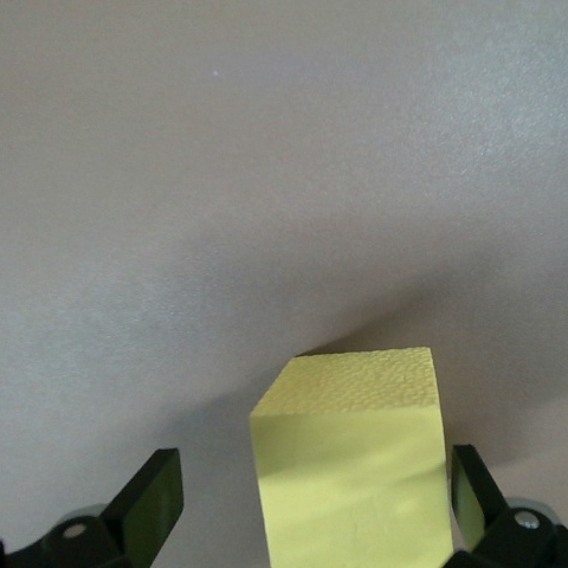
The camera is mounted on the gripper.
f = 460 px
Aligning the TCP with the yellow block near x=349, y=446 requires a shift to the right.
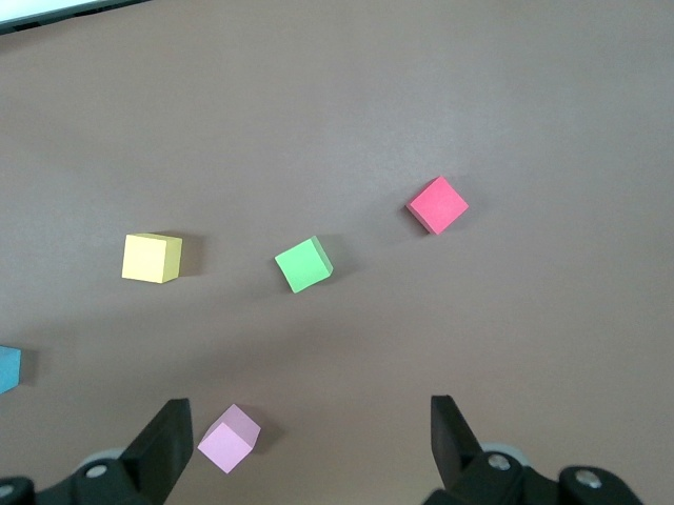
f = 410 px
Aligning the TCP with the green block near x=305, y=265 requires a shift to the left.
